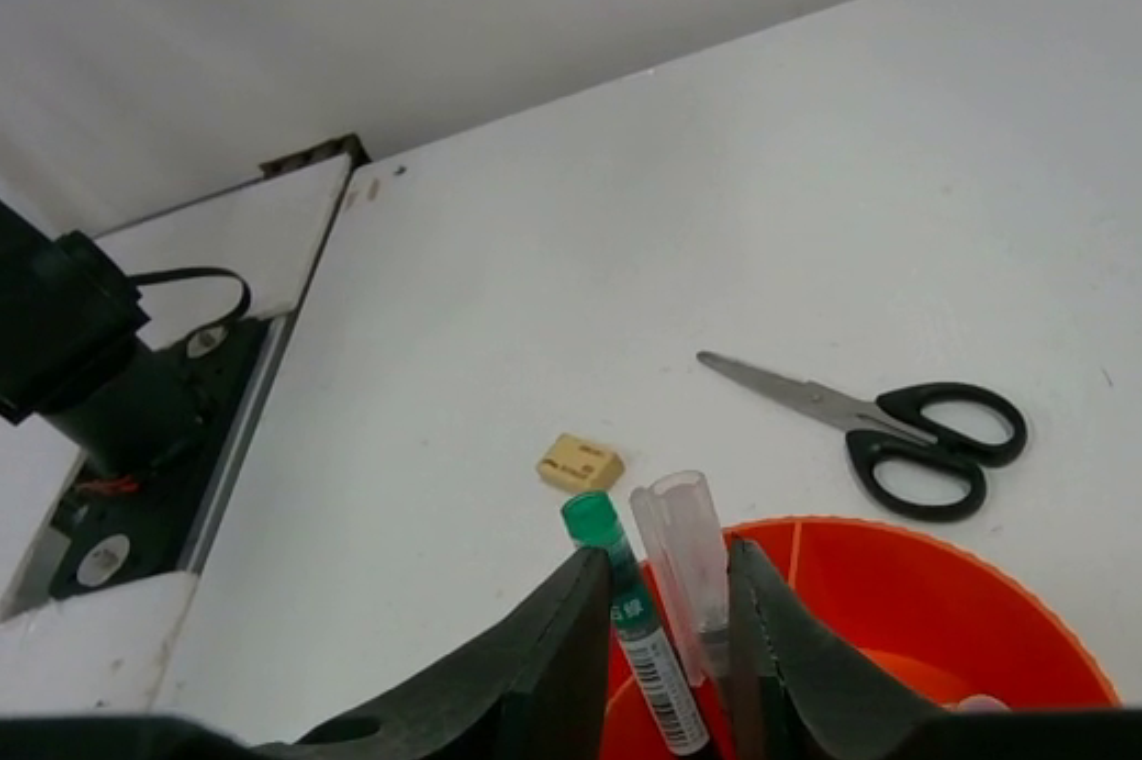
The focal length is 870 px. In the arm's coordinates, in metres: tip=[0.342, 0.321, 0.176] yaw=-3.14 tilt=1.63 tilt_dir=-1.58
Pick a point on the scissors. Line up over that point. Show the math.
Scissors: pixel (888, 427)
Where the gripper would land: (698, 618)
Offset right in the picture ≈ 0.046 m
Offset up in the picture ≈ 0.155 m
Picture right, in the arm's axes = (cos(yaw), sin(yaw)) = (cos(-3.14), sin(-3.14)) = (-1.000, -0.002)
Picture up, in the arm's axes = (-sin(yaw), cos(yaw)) = (0.002, -1.000)
Move = offset right · picture right + offset up · picture up = 0.046 · (-1.000, -0.002) + 0.155 · (0.002, -1.000) = (-0.046, -0.155) m
New position = tip + move = (0.342, 0.321) + (-0.046, -0.155) = (0.296, 0.166) m
Length of the move = √((-0.046)² + (-0.155)²) = 0.162 m
Lined up before the move (within 0.02 m)? 0.162 ≥ 0.02, so no
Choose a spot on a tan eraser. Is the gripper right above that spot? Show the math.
Tan eraser: pixel (576, 464)
Where the gripper would land: (698, 618)
Offset right in the picture ≈ -0.086 m
Offset up in the picture ≈ 0.164 m
Picture right, in the arm's axes = (cos(yaw), sin(yaw)) = (cos(-3.14), sin(-3.14)) = (-1.000, -0.002)
Picture up, in the arm's axes = (-sin(yaw), cos(yaw)) = (0.002, -1.000)
Move = offset right · picture right + offset up · picture up = -0.086 · (-1.000, -0.002) + 0.164 · (0.002, -1.000) = (0.086, -0.164) m
New position = tip + move = (0.342, 0.321) + (0.086, -0.164) = (0.428, 0.157) m
Length of the move = √(0.086² + (-0.164)²) = 0.185 m
Lined up (within 0.02 m)? 0.185 ≥ 0.02, so no
